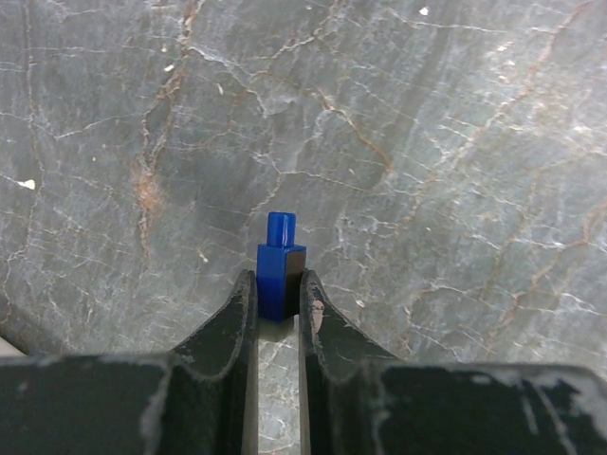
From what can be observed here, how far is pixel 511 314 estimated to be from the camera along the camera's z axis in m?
0.17

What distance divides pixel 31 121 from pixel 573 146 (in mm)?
216

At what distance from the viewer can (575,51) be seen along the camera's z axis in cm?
14.4

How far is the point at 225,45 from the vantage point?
153mm

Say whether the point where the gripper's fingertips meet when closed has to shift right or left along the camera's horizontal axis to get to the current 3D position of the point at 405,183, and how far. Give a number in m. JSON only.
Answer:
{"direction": "right", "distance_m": 0.048}

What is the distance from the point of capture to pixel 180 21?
5.98 inches

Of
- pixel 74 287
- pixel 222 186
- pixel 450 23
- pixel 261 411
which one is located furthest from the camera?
pixel 74 287

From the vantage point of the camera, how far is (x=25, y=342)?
204mm

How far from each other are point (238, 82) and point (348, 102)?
0.04 metres

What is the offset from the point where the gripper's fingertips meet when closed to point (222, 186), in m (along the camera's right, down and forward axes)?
(-0.026, -0.036, 0.021)

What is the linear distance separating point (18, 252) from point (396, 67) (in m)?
0.19

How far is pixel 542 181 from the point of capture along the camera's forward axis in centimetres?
15.7

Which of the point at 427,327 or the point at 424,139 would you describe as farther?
the point at 427,327

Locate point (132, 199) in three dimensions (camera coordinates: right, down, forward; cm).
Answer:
(-7.5, -1.2, 17.5)

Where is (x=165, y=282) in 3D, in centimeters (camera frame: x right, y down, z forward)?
(-6.4, 2.6, 18.6)

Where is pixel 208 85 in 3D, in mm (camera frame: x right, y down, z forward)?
(-37, -55, 158)

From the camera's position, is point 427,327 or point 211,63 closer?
point 211,63

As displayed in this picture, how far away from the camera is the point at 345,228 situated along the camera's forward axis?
6.70 inches

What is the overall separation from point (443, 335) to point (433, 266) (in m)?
0.03

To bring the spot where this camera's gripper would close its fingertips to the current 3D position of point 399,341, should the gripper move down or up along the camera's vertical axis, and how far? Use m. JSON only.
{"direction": "down", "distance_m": 0.032}

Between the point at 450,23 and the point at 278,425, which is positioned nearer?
the point at 450,23

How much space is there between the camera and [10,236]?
18.6 cm

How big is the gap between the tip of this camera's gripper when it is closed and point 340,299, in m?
0.04

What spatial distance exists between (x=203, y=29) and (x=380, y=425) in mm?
157

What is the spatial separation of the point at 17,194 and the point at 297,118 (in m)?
0.13

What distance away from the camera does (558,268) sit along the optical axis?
0.17 m

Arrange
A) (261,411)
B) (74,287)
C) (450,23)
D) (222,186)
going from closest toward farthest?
1. (261,411)
2. (450,23)
3. (222,186)
4. (74,287)
